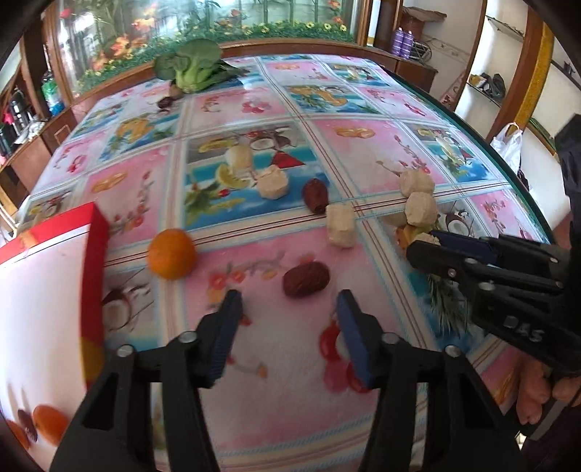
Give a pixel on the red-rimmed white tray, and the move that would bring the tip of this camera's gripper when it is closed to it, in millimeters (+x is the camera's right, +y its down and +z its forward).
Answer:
[95, 254], offset (-137, -24, -15)

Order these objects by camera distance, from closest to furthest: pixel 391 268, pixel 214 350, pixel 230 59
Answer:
pixel 214 350, pixel 391 268, pixel 230 59

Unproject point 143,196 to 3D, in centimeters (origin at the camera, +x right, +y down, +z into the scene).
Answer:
(-12.7, -3.8, 16.4)

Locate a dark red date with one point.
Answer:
(306, 279)

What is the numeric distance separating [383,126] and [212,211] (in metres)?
0.234

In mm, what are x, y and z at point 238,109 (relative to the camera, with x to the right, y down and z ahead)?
(-64, -167, 248)

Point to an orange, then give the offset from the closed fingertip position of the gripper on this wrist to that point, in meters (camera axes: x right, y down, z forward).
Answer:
[171,253], offset (-0.064, -0.027, -0.019)

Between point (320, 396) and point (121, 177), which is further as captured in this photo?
point (121, 177)

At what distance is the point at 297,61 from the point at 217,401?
1.865ft

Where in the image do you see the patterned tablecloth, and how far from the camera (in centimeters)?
(363, 145), 21.1 centimeters

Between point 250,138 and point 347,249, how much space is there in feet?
0.488

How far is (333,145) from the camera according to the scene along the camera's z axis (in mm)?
207

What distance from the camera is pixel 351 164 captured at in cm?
19.1

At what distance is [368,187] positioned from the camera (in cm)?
17.6

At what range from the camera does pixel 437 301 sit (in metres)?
0.122

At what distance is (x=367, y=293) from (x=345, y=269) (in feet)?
0.067

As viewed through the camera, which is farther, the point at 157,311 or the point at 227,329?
the point at 157,311

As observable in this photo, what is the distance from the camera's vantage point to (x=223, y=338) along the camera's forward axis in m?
0.082

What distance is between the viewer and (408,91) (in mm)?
366

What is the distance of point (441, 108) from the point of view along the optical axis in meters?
0.332

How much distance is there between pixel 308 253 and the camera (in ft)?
0.460

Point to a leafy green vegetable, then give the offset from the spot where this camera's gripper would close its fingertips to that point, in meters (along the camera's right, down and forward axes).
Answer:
[193, 69], offset (-0.153, -0.309, 0.128)
